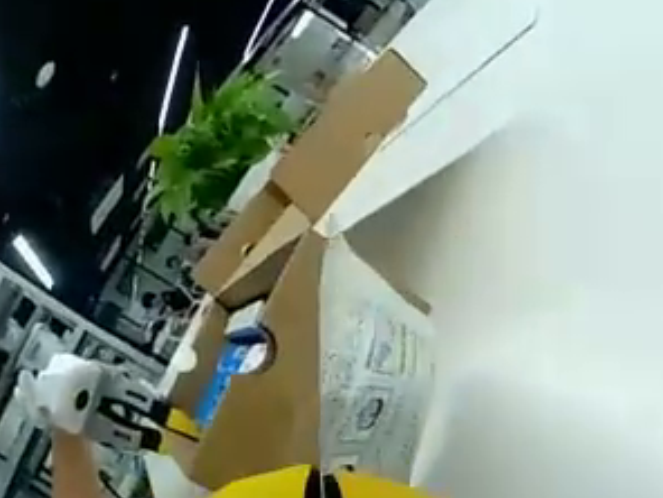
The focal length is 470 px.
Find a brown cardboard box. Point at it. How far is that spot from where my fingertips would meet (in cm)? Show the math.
Where the fingertips would meet: pixel (344, 452), depth: about 12.8 cm
Brown cardboard box: pixel (368, 104), depth: about 29.4 cm
Forward = object depth - fingertip depth = 29.4 - 12.8 = 16.6 cm
Right of the fingertips: about 3.0 cm
Down from the fingertips: about -15.6 cm
Total distance = sqrt(forward^2 + right^2 + down^2) = sqrt(16.6^2 + 3.0^2 + (-15.6)^2) = 23.0 cm
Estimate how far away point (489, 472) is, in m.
0.166
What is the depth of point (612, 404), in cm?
13.0
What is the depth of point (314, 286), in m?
0.254
